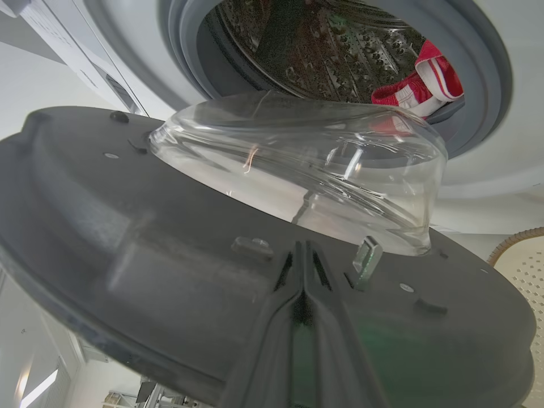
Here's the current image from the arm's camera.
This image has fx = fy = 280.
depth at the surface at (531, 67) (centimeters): 15.0
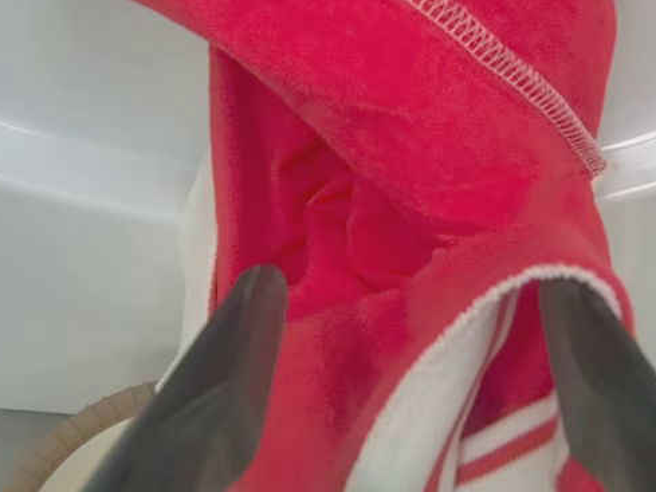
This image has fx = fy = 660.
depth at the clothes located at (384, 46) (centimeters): 11.6
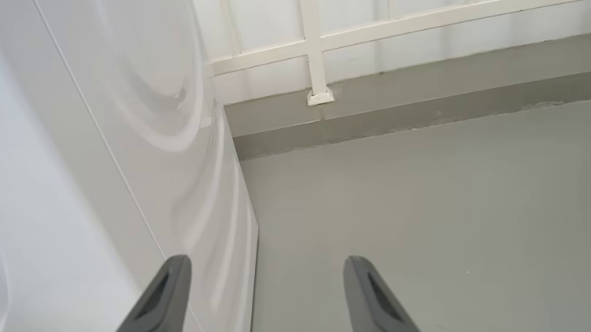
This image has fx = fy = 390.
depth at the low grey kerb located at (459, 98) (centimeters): 97.3
